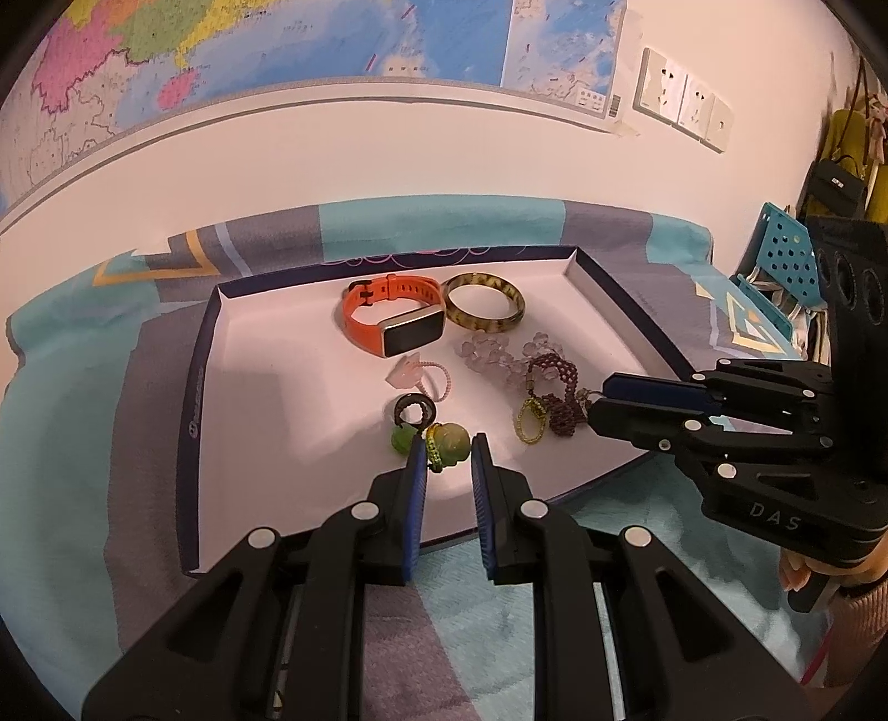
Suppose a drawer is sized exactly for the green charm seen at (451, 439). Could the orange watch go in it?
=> no
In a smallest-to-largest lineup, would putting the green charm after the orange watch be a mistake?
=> yes
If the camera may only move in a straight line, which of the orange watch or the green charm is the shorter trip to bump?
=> the green charm
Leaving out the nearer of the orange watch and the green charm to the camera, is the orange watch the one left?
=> yes
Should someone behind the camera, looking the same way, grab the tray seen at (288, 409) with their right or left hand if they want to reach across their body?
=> right
